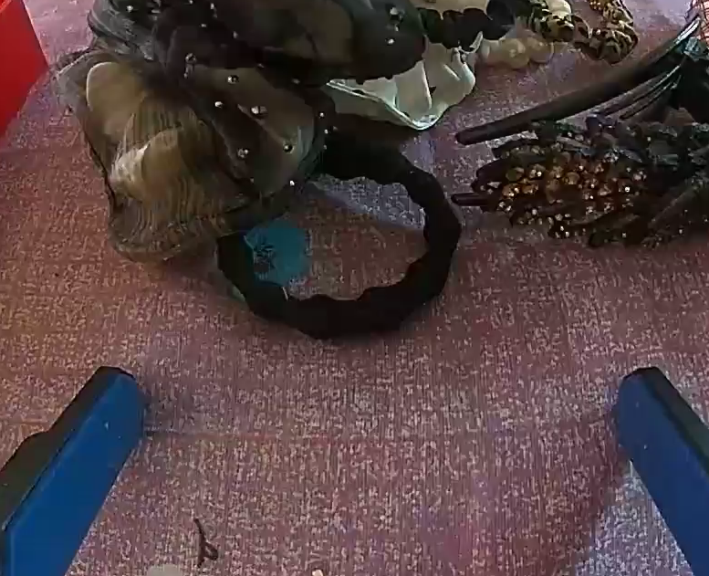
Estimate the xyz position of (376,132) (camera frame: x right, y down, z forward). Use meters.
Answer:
(0.006, -0.043, 0.152)

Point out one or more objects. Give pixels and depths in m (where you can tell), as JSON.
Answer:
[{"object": "leopard band", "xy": [600, 2]}, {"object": "pink floral tablecloth", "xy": [385, 466], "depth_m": 0.109}, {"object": "black scrunchie", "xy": [348, 258], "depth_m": 0.132}, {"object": "grey organza scrunchie", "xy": [212, 38], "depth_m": 0.101}, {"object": "beaded hair clip", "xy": [621, 174], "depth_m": 0.113}]

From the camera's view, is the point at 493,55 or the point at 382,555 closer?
the point at 382,555

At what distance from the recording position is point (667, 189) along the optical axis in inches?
4.49

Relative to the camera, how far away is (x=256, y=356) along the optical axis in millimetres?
122

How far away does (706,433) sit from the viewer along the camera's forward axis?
7.9 centimetres

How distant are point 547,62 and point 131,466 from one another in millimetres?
166

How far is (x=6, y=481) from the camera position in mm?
73

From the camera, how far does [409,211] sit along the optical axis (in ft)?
0.454

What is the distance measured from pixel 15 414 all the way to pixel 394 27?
0.121m

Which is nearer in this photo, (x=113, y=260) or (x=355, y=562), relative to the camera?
(x=355, y=562)

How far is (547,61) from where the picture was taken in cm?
16.5

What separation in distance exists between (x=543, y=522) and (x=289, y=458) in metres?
0.052

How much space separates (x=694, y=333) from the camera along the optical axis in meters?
0.118

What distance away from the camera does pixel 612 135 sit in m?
0.109

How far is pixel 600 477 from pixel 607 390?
0.020m

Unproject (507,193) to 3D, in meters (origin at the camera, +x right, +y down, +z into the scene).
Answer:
(0.035, -0.021, 0.122)

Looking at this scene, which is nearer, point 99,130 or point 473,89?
point 99,130
